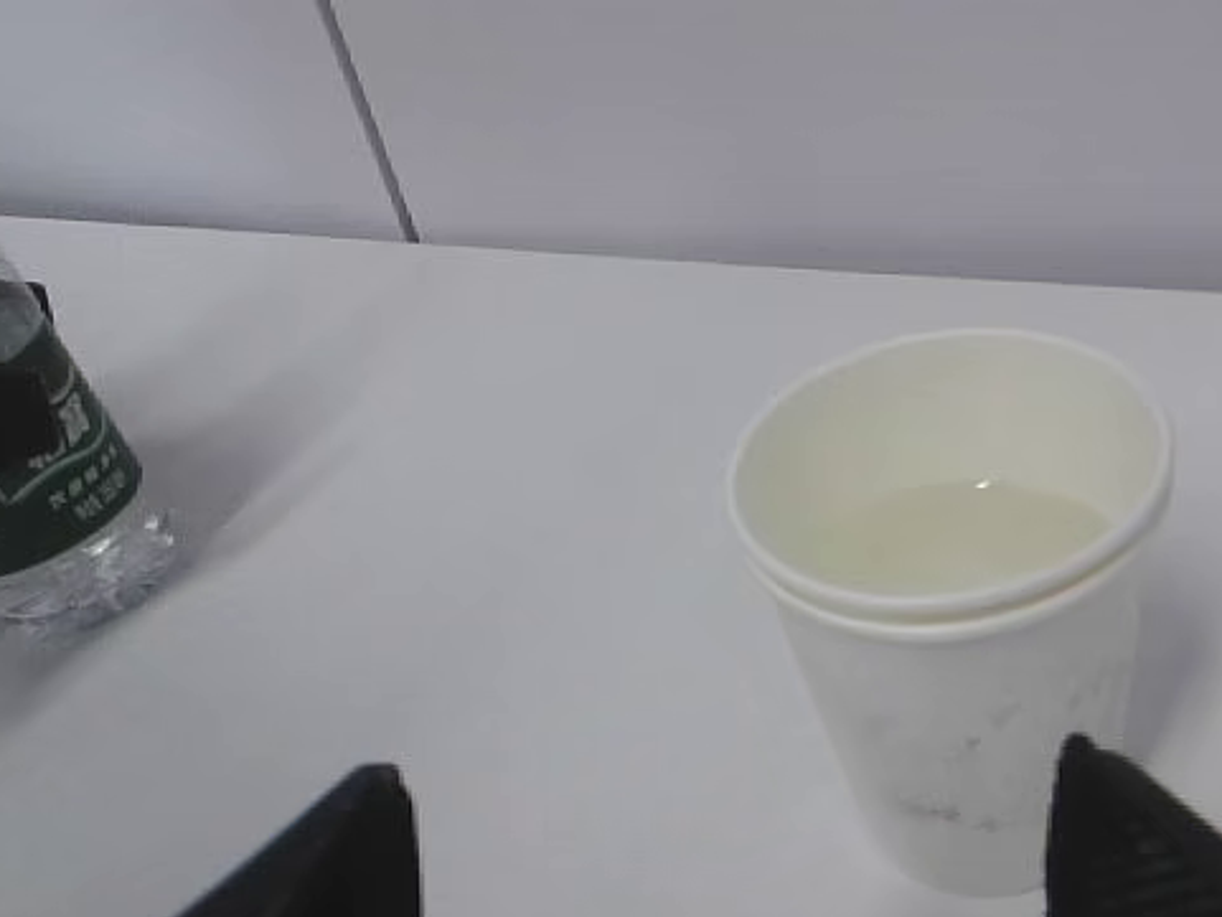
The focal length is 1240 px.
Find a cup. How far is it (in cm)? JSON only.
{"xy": [953, 613], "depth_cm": 18.4}
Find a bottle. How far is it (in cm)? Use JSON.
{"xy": [26, 468], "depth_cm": 34.0}
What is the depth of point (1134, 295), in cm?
39.4
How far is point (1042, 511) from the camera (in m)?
0.24
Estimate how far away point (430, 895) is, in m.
0.27
